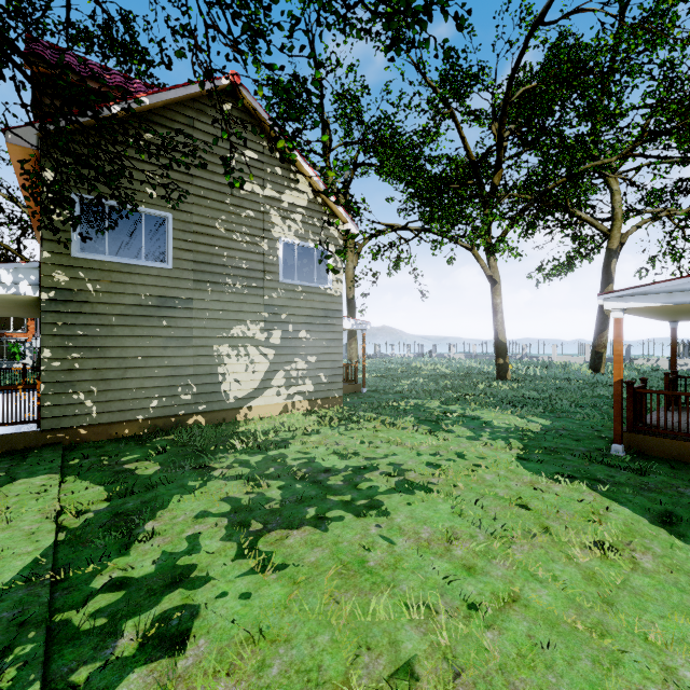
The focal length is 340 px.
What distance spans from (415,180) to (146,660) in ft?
88.1

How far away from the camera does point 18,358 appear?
33.7 m

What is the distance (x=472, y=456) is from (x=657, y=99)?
25025mm

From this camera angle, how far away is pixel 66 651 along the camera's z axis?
2.43 m

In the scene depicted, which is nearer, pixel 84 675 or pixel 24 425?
pixel 84 675

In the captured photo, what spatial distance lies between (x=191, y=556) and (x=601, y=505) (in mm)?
5158

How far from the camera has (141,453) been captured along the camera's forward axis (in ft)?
22.6

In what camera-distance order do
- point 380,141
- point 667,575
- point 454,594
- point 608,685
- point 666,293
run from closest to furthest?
point 608,685 → point 454,594 → point 667,575 → point 666,293 → point 380,141

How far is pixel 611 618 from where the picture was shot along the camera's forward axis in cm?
273

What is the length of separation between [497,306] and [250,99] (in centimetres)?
1684

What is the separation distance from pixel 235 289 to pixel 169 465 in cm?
518

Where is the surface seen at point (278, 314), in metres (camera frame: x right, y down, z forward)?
(-2.04, -0.95, 10.63)

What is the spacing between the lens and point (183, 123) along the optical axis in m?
8.93

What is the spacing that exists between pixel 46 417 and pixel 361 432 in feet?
22.4

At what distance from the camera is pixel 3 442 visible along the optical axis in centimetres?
689

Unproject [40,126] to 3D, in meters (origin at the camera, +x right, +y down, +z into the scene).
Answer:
(-4.44, -3.18, 5.03)

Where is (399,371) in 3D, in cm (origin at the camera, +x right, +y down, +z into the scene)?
(422, 205, 2675)

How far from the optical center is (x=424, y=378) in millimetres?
21625

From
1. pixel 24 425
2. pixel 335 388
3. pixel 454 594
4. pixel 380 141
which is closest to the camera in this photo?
pixel 454 594

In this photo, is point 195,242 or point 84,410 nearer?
point 84,410

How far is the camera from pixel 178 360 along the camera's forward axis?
886 cm

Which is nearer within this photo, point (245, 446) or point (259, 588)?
point (259, 588)

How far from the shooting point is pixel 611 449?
6.88 meters
